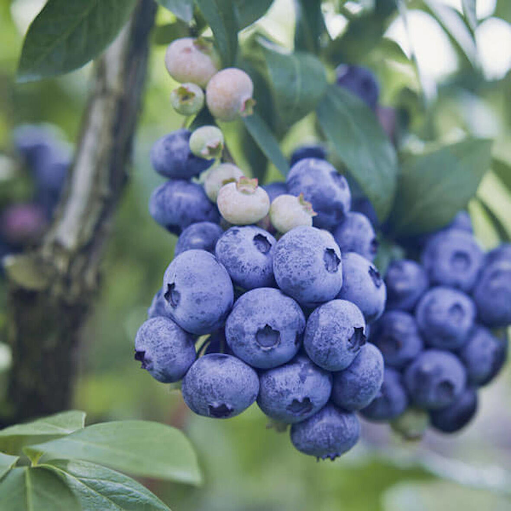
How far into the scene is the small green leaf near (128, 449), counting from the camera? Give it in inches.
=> 6 inches
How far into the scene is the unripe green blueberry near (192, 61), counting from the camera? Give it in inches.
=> 8 inches
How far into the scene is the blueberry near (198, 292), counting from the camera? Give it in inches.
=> 7 inches
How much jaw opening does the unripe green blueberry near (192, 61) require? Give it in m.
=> 0.01 metres
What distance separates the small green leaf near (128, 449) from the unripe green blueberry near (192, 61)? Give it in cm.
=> 9 centimetres
